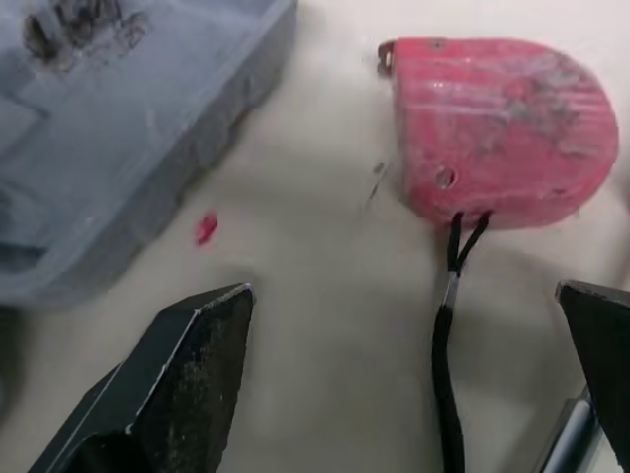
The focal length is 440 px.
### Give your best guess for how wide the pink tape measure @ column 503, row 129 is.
Something like 61 mm.

